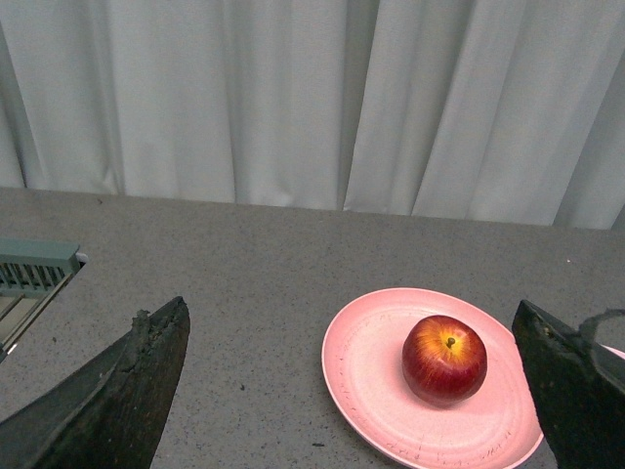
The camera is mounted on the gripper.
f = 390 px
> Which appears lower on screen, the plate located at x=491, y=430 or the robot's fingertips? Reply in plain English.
The plate located at x=491, y=430 is lower in the photo.
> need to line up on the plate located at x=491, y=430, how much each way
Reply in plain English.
Move 6.4 in right and 10.8 in down.
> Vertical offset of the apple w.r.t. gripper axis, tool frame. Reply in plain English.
About 8.0 in down.
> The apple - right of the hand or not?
yes
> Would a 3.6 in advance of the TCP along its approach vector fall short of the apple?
yes
